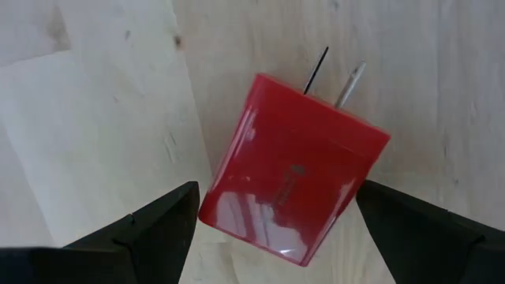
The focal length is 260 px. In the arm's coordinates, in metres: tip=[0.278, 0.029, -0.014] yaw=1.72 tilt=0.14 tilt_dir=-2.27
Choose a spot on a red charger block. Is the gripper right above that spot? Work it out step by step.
Red charger block: at (305, 149)
Where the gripper would land: (278, 189)
Offset right in the image: about 0.010 m
Offset up in the image: about 0.023 m
Image right, in the arm's axes = (cos(yaw), sin(yaw)) = (cos(1.72), sin(1.72)) = (-0.149, 0.989)
Image up, in the arm's axes = (-sin(yaw), cos(yaw)) = (-0.989, -0.149)
Move = offset right * image right + offset up * image up = 0.010 * (-0.149, 0.989) + 0.023 * (-0.989, -0.149) = (-0.024, 0.006) m
Target = tip + move = (0.278, 0.029) + (-0.024, 0.006) = (0.254, 0.035) m
Distance to move = sqrt((-0.024)^2 + 0.006^2) = 0.025 m
Lined up (within 0.02 m)? 0.025 >= 0.02, so no
